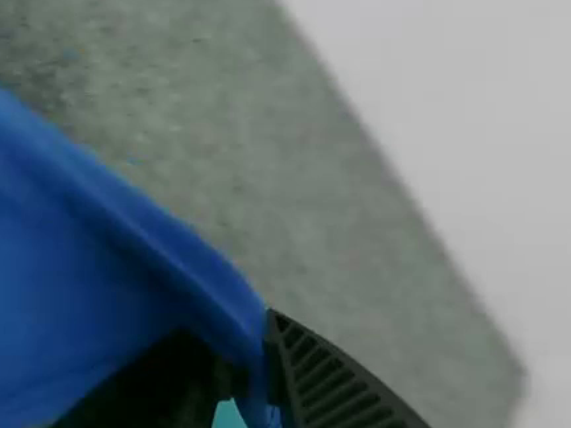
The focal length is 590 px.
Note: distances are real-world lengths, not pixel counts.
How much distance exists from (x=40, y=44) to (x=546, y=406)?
0.52 m

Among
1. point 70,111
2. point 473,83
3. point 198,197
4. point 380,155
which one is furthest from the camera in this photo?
point 380,155

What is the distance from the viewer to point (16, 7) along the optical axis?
311mm

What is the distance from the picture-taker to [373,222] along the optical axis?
19.68 inches

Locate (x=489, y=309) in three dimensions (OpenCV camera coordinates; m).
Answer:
(0.198, 0.093, 0.579)

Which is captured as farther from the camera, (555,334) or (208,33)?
(555,334)

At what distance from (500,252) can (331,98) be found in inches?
7.89

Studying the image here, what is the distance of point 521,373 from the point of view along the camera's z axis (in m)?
0.64

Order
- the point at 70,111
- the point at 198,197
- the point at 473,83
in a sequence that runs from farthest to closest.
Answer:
the point at 473,83, the point at 198,197, the point at 70,111

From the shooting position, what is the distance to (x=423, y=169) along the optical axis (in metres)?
0.51

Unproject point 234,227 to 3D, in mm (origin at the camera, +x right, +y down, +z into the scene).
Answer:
(-34, 9, 393)

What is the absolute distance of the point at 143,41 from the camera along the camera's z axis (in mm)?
363

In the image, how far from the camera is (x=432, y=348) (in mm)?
533

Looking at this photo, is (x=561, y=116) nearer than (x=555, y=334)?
Yes

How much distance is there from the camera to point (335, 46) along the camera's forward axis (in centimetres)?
46.8

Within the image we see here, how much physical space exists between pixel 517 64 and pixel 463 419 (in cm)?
32.8

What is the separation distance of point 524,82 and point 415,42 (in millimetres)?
81

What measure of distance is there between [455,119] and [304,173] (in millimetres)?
123

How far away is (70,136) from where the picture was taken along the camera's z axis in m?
0.32

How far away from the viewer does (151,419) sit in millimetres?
94

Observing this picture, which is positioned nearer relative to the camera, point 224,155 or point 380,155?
point 224,155

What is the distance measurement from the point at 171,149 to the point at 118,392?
0.917ft

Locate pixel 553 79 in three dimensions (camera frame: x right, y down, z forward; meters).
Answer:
(0.178, -0.089, 0.396)
